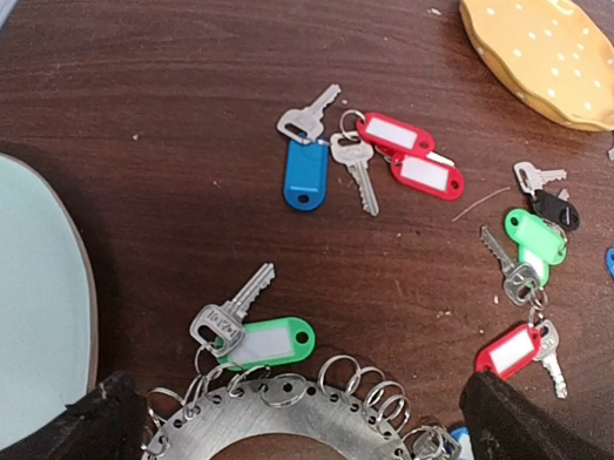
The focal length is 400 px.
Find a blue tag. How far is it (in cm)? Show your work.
Location: (307, 167)
Edges: (286, 175), (327, 178)
Span in pixels = √((327 − 286)² + (178 − 175)²) = 41 px
True span ≈ 2.3 cm
Distance = focal length × true span ÷ span in pixels = 400 × 2.3 ÷ 41 = 22.4 cm
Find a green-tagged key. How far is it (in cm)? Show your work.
Location: (278, 342)
Edges: (234, 349), (314, 336)
Span in pixels = √((314 − 234)² + (349 − 336)²) = 81 px
True span ≈ 3.9 cm
Distance = focal length × true span ÷ span in pixels = 400 × 3.9 ÷ 81 = 19.3 cm
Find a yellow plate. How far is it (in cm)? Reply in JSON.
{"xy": [539, 42], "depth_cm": 29.6}
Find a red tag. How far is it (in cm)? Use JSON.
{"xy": [513, 351], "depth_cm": 19.2}
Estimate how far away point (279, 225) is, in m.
0.207
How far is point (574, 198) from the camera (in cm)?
24.4
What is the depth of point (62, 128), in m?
0.212
